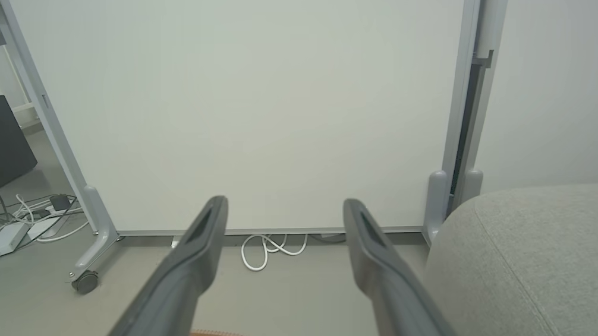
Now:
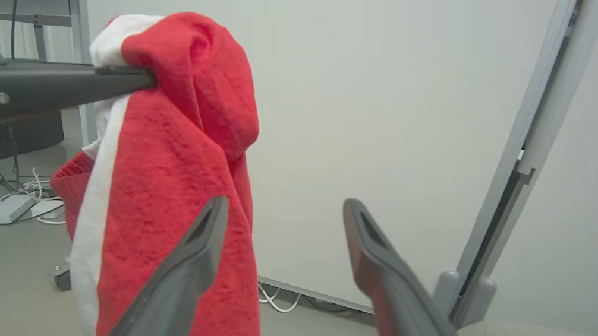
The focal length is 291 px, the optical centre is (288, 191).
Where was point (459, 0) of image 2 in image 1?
out of view
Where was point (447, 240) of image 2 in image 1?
[428, 142]
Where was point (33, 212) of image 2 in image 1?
[31, 235]
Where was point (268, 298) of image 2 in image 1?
[278, 246]
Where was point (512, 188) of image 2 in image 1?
[476, 77]
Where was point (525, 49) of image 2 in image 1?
out of view
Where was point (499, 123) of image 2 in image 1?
[449, 11]
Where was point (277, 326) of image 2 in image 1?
[293, 268]
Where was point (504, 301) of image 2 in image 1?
[493, 186]
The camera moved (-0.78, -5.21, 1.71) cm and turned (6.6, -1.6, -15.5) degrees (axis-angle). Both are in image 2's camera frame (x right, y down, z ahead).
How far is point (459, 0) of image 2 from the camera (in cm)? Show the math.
In image 1: out of view, so can't triangulate
Depth: about 48.8 cm
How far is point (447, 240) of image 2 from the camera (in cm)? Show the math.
In image 1: (428, 142)
Lens distortion: small
Without the rotation = (428, 142) rotated by (-6.6, 1.6, 15.5) degrees = (441, 216)
Disparity in y = 216 - 240 = -24 px
Pixels from centre = 216 - 191 = 25 px
Depth = (focal length * move down - pixels from centre * move ahead) / disparity = (291 * (-5.21) - 25 * 1.71) / (-24) = (-1516.11 - 42.75) / (-24) = -1558.86 / (-24) = 65.0 cm
